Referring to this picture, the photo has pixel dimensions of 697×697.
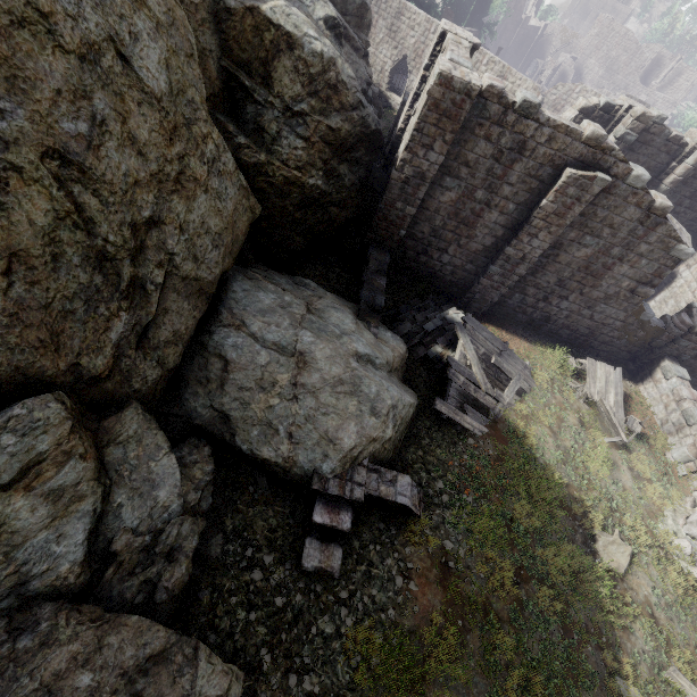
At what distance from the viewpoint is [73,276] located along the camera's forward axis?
616 cm

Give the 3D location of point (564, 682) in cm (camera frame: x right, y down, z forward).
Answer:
(489, 755, 825)

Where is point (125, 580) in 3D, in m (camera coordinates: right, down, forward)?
(-3.73, 3.89, 6.18)

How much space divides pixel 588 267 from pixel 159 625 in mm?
16726

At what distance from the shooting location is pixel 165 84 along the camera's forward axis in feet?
23.8

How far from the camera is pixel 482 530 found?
9.77 metres

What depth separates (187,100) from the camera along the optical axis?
25.8ft

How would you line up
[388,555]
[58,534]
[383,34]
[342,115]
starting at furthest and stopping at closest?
[383,34] → [342,115] → [388,555] → [58,534]

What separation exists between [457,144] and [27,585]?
14238mm

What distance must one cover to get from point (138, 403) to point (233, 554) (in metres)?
3.72

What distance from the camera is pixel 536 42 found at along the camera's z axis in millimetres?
68453

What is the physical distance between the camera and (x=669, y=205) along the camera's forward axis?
11850 millimetres

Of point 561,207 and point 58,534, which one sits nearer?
point 58,534

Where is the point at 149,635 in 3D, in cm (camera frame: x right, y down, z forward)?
(-301, 435, 560)

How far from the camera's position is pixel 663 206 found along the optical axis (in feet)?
39.0

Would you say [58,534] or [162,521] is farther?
[162,521]

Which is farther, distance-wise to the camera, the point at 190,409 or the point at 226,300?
the point at 226,300

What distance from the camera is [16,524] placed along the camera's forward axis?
5.23m

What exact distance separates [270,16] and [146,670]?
45.2 feet

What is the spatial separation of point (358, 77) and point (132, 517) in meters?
16.4

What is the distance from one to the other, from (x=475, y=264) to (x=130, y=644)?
48.8ft

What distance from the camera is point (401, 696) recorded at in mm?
7015

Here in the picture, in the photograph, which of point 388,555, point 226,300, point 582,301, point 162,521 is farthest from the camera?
point 582,301
